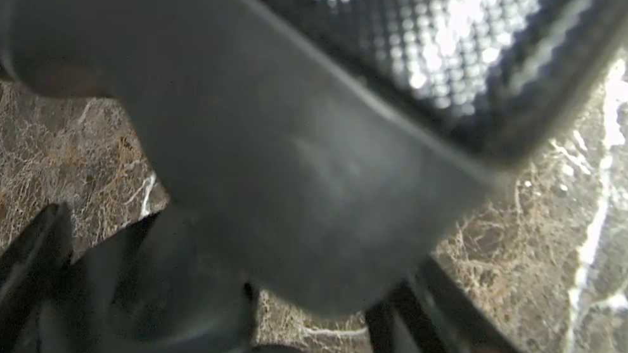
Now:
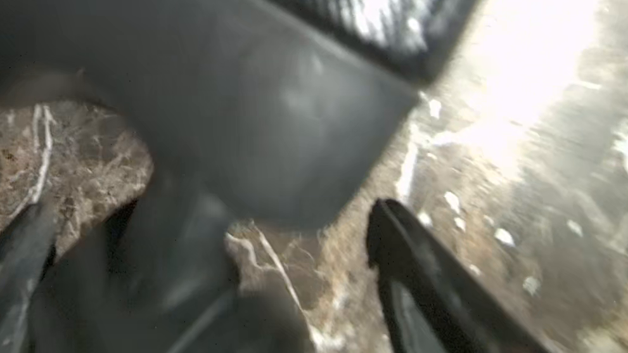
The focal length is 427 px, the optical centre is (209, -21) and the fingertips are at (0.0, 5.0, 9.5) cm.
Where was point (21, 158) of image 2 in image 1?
[136, 148]
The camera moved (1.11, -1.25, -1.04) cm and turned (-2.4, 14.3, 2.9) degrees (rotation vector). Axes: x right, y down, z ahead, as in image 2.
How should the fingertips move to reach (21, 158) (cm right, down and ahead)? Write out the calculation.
Same point in image 1: (136, 148)
Lens distortion: small
With the camera's turn undone = (136, 148) rotated by (2.4, -14.3, -2.9) degrees = (30, 146)
Disparity in y = 146 - 158 = -12 px
Pixels from centre = 146 - (-21) = 167 px
Depth = (focal length · move down - pixels from centre · move ahead) / disparity = (427 · (-1.25) - 167 · (-1.04)) / (-12) = (-533.75 - (-173.68)) / (-12) = -360.07 / (-12) = 30.0 cm
Right of the camera ≈ -13.3 cm
Down from the camera ≈ 11.8 cm
Offset = (right, down, depth) - fingertips = (-13.3, 11.8, 30.0) - (0.0, 5.0, 9.5) = (-13.3, 6.8, 20.5) cm
Between the fingers? no
